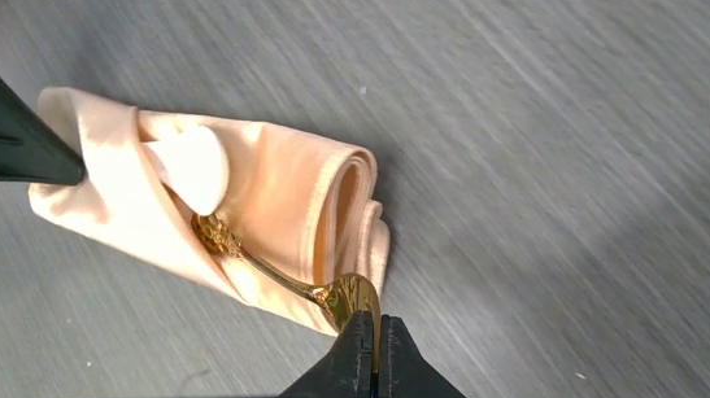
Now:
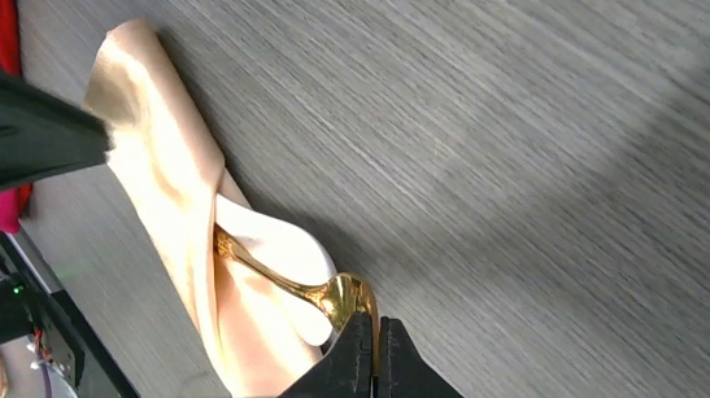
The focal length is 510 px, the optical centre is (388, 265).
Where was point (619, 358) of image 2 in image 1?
out of view
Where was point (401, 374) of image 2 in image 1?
on the gripper
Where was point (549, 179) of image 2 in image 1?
hidden
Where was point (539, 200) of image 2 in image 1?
hidden
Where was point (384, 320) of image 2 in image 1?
on the gripper
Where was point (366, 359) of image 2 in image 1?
on the gripper
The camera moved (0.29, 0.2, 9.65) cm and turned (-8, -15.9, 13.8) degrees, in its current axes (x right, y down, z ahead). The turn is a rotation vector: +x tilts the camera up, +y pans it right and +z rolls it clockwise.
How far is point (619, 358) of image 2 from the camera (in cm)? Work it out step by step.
Same point in image 1: out of view, so can't triangulate
Estimated depth ≈ 14.7 cm
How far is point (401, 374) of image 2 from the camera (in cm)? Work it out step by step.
Same point in image 1: it moves with the camera, so can't triangulate
Estimated depth ≈ 9.6 cm
